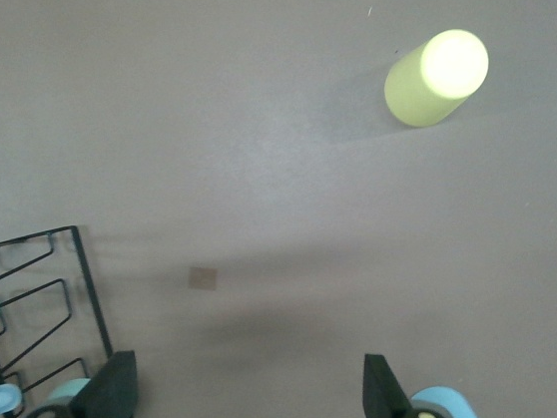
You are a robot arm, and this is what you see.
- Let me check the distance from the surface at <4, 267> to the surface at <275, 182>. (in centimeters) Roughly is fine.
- about 31cm
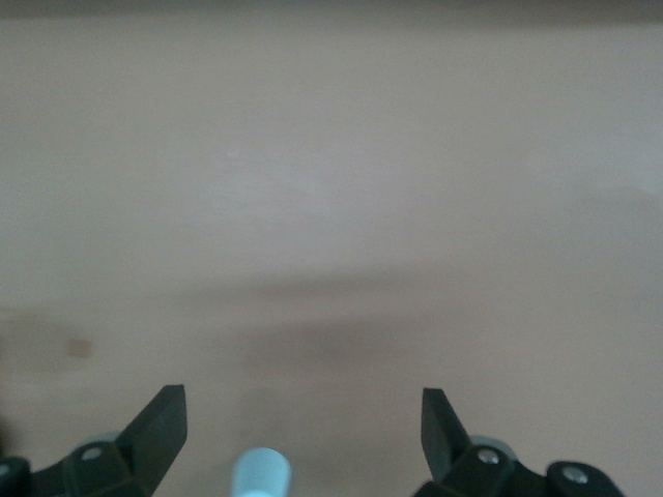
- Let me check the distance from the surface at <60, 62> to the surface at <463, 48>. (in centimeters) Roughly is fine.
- about 53cm
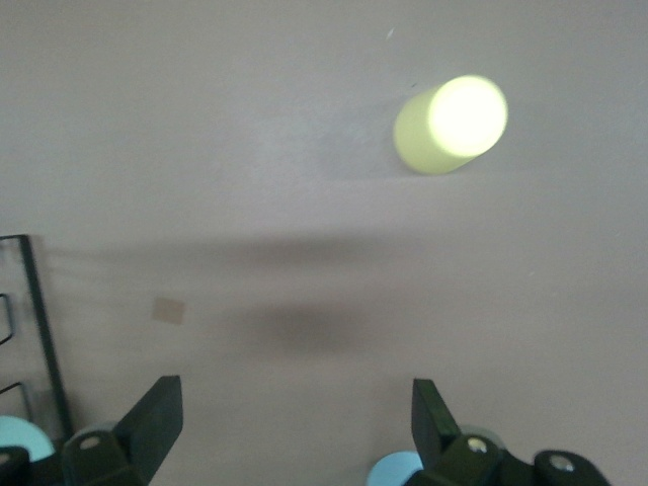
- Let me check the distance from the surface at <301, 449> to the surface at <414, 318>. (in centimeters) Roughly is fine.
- about 18cm
